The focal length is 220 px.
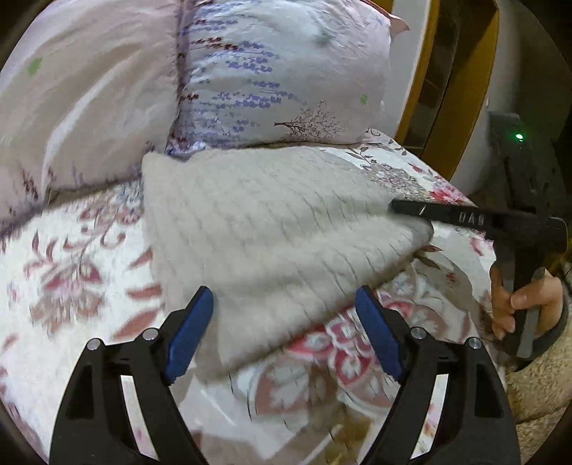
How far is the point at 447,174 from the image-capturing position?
131.0cm

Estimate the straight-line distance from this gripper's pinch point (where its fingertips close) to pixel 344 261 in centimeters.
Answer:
4.1

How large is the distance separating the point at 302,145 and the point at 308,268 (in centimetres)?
30.8

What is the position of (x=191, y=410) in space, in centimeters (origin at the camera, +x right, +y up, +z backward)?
(-5.4, -10.1, -8.7)

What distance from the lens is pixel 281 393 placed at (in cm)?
10.9

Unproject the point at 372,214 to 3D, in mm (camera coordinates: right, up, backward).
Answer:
(74, 17, -177)

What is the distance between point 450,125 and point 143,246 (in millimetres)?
1813

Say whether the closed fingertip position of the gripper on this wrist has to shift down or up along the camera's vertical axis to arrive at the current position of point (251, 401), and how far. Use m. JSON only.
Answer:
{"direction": "down", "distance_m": 0.064}

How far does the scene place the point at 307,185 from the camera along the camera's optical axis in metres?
0.179

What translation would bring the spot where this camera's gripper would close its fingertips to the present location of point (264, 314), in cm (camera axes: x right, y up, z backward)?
(-1.2, -0.9, 1.5)

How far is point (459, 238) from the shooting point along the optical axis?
0.845 feet

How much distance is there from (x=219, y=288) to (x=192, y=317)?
0.099 ft

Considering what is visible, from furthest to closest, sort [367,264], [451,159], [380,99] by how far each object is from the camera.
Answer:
[451,159]
[380,99]
[367,264]

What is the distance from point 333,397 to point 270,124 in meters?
0.347

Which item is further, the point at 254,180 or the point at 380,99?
the point at 380,99

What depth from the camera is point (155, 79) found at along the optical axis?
7.19 inches

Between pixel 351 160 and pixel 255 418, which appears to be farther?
pixel 351 160

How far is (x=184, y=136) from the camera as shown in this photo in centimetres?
27.9

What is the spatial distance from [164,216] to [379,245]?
0.515ft

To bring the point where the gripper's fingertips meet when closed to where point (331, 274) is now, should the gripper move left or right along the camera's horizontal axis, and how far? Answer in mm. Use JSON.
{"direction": "right", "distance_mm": 28}

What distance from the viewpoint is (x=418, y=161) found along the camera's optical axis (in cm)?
49.6

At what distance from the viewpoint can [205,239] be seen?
128 millimetres

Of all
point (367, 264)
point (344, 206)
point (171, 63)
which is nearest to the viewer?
point (367, 264)

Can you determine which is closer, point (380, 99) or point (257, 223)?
point (257, 223)

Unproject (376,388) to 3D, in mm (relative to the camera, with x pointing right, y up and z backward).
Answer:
(63, -106, -114)

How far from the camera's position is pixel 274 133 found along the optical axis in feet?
1.083

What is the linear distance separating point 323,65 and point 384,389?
1.299 ft
